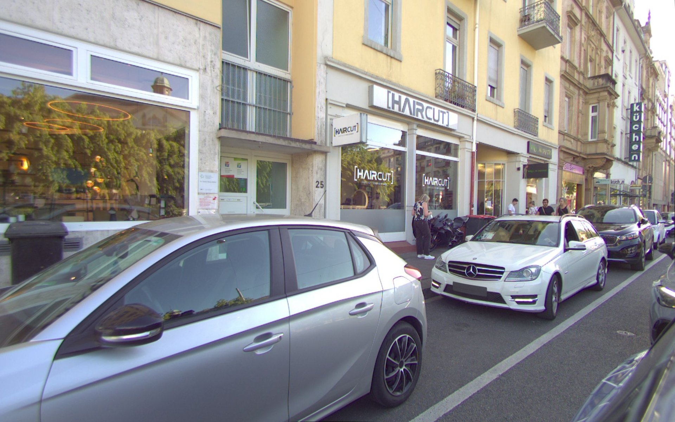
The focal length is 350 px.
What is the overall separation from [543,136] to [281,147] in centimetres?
1406

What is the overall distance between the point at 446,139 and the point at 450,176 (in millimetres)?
1195

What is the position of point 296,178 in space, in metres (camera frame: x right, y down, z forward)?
(-0.87, -0.65, 8.22)

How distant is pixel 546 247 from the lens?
17.3 feet

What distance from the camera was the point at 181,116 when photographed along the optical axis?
22.9ft

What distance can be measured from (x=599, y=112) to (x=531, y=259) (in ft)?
71.4

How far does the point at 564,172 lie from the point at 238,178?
1822 centimetres

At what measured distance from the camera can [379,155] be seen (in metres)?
16.2

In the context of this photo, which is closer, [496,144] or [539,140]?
[496,144]

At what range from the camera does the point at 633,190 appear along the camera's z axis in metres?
31.2

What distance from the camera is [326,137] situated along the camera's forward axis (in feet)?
26.2

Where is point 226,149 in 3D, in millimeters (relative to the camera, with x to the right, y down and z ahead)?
(-2208, -1151, 7271)

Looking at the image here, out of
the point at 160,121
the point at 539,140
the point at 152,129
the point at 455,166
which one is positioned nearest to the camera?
the point at 160,121

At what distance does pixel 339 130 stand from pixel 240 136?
2.39 m

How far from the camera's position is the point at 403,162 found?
10274mm

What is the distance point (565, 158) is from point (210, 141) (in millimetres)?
18795

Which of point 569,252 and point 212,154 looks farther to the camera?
point 212,154

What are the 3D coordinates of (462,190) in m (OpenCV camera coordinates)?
(4.50, -0.56, 12.13)

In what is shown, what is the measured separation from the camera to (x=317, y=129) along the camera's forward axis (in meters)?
7.72

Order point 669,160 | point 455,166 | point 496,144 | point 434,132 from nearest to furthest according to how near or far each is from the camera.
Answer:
point 434,132, point 455,166, point 496,144, point 669,160

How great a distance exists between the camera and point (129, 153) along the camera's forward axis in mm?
10553

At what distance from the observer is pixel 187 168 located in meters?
6.13

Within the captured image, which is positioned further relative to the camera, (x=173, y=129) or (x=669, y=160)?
(x=669, y=160)
